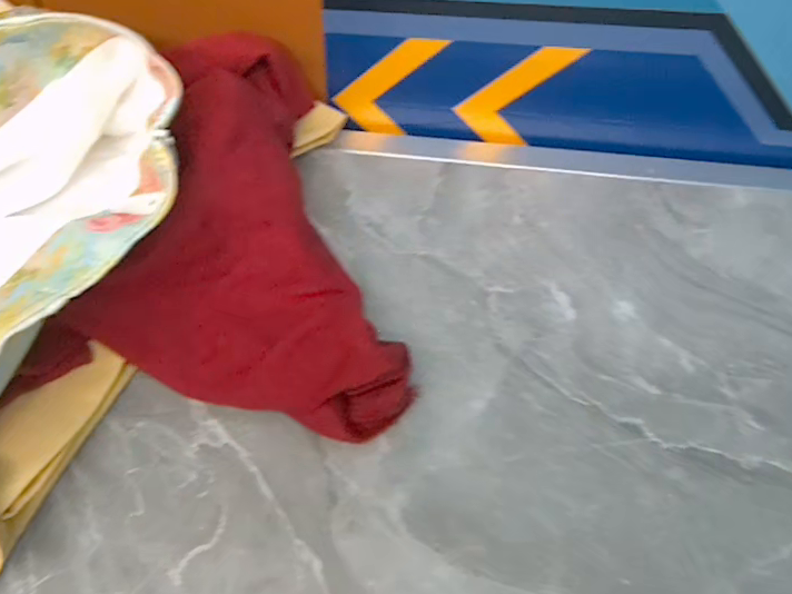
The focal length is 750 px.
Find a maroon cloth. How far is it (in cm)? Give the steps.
Position in the image: (224, 307)
Opposite edges: (211, 402), (265, 39)
Size in the image = sqrt((265 - 211)^2 + (402 - 39)^2) = 367 px
Physical size: about 20.7 cm
Depth = focal length * physical size / size in the image = 750 * 20.7 / 367 = 42.3 cm
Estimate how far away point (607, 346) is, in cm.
38.4
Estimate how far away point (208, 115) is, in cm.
37.8
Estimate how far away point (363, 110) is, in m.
0.524
